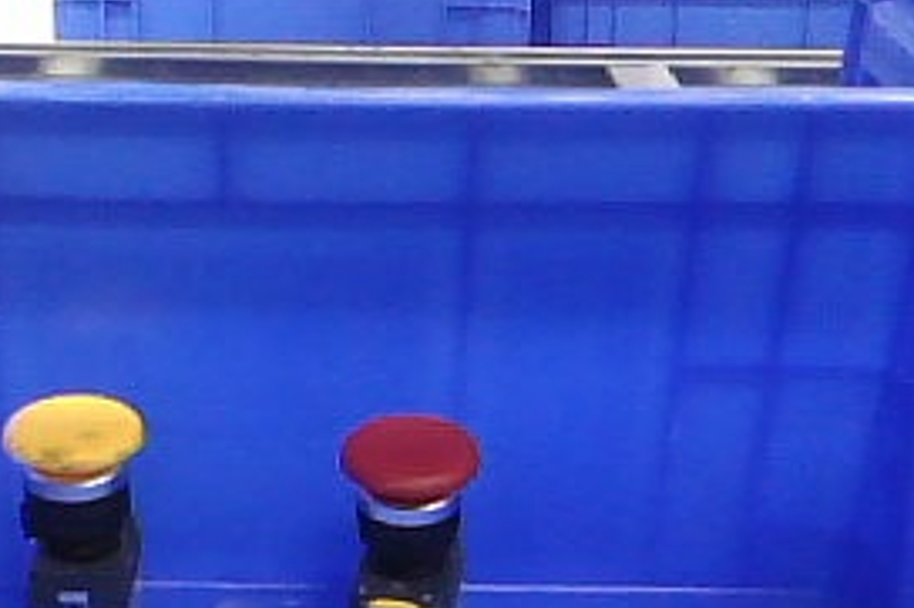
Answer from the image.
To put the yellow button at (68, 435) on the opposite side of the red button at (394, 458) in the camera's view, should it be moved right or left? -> right
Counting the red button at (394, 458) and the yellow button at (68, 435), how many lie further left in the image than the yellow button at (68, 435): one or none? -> none
